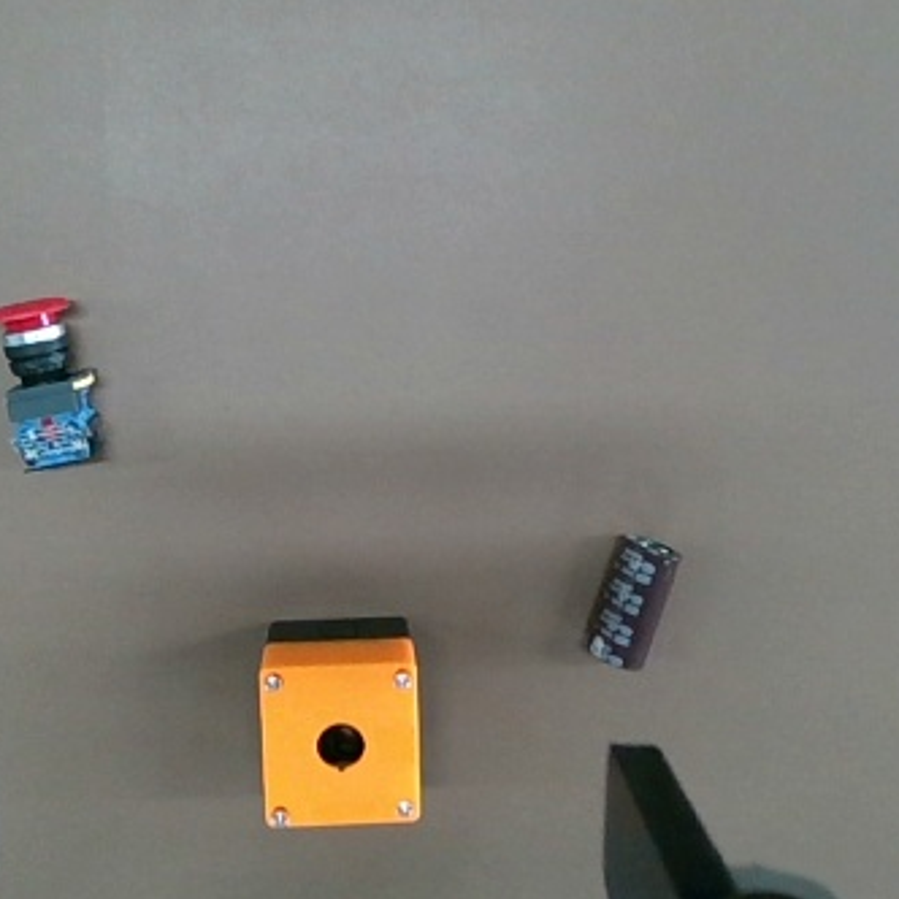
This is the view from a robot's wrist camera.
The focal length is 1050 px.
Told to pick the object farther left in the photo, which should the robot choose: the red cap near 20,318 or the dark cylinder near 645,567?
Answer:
the red cap
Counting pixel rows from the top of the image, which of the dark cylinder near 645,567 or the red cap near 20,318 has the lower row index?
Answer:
the red cap
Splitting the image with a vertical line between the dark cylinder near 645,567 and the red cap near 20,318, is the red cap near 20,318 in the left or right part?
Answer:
left
